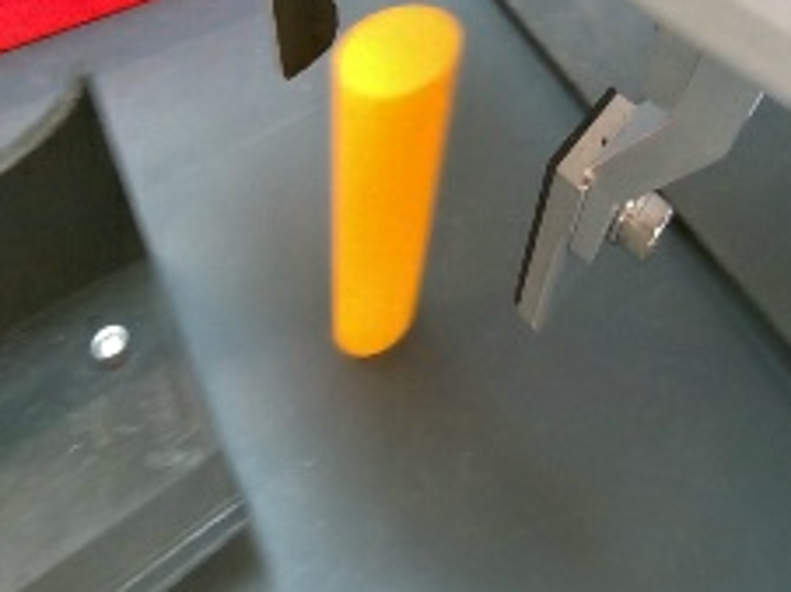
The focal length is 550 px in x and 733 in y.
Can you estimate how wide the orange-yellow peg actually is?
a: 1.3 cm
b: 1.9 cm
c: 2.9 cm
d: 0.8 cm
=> c
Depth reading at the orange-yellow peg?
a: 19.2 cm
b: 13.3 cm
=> b
